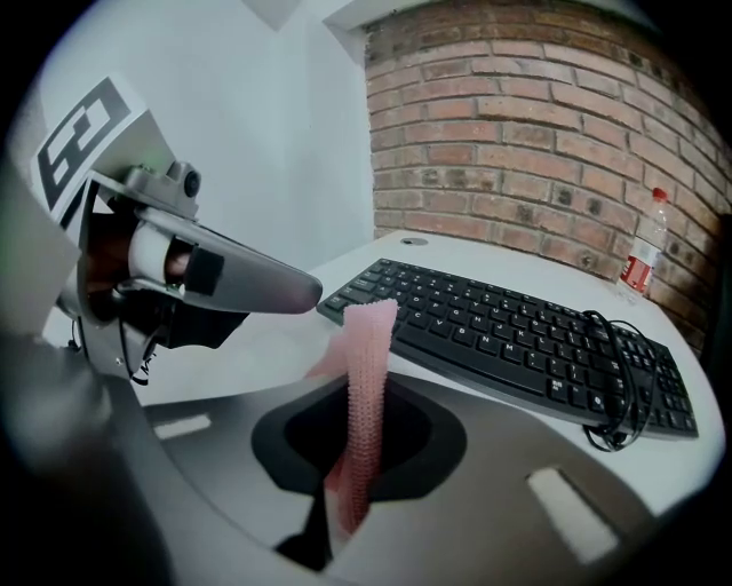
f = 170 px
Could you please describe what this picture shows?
A fisheye view from a gripper shows a white desk by a brick wall, with some everyday items on it and a strip of pink textured material near the gripper.
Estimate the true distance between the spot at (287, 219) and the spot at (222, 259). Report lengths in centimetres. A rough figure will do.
36 cm.
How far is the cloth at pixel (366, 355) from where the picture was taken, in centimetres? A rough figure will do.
8 cm.
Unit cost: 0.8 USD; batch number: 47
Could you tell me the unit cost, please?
It is 0.8 USD.
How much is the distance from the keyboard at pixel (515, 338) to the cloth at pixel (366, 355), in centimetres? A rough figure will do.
12 cm.
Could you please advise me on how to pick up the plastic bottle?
Please grip it gently around the middle so that it doesn't get crushed or tip over.
